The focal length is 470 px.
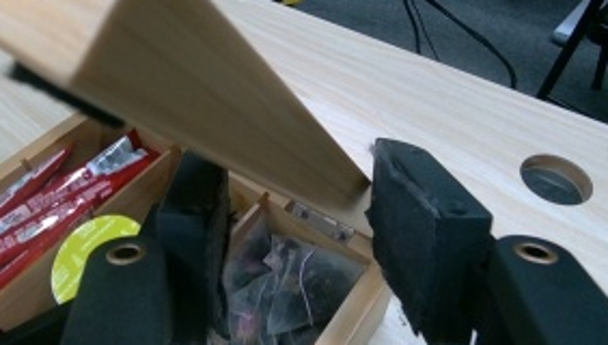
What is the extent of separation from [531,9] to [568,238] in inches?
61.96

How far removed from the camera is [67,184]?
10.82 inches

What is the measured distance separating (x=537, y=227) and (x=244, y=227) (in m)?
0.215

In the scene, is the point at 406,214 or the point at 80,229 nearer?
the point at 406,214

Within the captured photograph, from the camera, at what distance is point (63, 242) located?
242 mm

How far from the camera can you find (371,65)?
461 mm

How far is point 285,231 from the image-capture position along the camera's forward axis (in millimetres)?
266

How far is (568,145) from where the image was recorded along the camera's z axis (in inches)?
15.64

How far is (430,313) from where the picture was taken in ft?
0.256

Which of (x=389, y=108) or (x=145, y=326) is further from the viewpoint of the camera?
(x=389, y=108)

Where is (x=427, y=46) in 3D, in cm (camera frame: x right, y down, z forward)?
(39.4, -40.6, 151.9)

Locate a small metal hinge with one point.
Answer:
(322, 218)

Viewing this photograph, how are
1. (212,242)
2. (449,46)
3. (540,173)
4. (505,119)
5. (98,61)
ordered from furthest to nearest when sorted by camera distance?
(449,46) > (505,119) > (540,173) > (212,242) > (98,61)

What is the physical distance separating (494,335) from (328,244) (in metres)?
0.185

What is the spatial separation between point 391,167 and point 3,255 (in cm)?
22.6

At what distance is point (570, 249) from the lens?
336 millimetres

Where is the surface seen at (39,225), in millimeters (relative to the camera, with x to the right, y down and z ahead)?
(-145, 29, 247)

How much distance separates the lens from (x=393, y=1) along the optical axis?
169.1 centimetres
